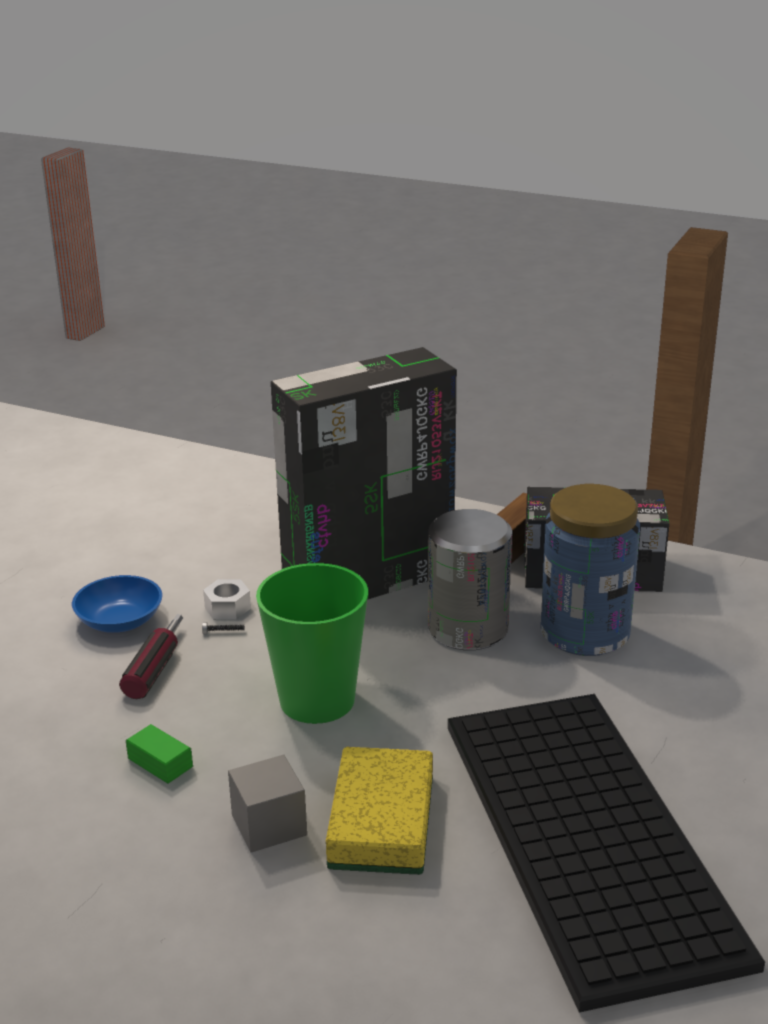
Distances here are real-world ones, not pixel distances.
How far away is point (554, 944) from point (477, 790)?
6.66 inches

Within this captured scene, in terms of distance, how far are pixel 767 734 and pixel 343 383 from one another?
469 millimetres

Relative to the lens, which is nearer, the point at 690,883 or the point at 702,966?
the point at 702,966

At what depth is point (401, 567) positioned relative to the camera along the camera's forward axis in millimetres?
1307

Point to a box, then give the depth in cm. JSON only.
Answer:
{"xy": [366, 465], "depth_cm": 123.4}

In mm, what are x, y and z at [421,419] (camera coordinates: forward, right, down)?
(1241, 34, -84)

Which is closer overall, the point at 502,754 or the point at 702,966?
the point at 702,966

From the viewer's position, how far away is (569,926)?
0.919 meters

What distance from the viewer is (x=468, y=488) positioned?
11.418 feet

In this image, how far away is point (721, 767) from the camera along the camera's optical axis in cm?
108.5

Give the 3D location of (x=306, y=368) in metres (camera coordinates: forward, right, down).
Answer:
(4.166, -0.237, -0.439)

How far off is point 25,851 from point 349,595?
12.94 inches

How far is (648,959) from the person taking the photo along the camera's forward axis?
0.893m

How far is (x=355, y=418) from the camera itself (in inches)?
47.46

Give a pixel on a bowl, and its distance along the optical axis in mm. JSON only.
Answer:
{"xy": [117, 603], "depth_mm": 1297}

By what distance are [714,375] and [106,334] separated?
193.4cm

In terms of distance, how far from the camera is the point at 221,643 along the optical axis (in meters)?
1.245

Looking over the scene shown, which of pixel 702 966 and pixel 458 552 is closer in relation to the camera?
pixel 702 966

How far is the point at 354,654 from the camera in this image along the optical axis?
1.119m
